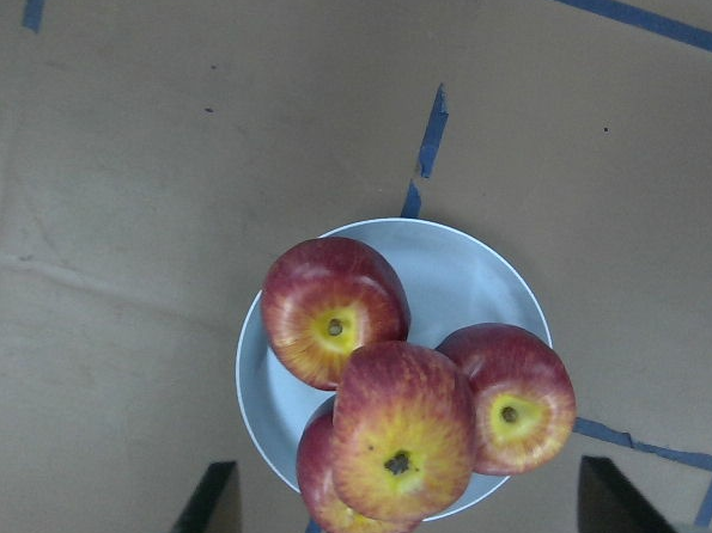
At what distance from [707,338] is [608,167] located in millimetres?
122

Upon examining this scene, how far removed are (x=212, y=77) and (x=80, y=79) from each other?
76 mm

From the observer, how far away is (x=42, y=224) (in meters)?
0.33

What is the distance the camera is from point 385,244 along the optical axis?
31.8 cm

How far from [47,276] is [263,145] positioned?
153 millimetres

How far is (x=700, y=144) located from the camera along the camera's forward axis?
31.4cm

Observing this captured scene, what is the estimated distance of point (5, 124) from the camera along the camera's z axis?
32.4 cm

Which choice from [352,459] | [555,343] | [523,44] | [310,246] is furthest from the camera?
[555,343]

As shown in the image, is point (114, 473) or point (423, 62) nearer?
point (423, 62)

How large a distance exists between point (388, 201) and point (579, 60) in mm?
134

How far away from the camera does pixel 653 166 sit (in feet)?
1.04

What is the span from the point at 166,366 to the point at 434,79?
0.23m

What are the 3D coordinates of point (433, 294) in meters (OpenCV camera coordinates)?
(0.046, 0.017, 0.328)

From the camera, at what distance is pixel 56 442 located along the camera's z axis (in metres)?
0.35

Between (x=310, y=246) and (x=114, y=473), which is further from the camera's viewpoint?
(x=114, y=473)

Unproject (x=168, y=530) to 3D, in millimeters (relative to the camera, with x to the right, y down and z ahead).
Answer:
(-121, 170, 358)

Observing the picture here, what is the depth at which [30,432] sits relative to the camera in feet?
1.15

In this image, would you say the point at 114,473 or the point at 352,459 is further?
the point at 114,473

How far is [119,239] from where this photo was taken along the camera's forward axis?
0.33 m

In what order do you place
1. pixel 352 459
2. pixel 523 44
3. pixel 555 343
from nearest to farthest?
pixel 352 459
pixel 523 44
pixel 555 343

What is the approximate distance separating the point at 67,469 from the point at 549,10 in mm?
402

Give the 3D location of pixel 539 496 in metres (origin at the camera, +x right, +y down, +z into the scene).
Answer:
(0.116, 0.146, 0.347)

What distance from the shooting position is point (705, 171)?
316 millimetres
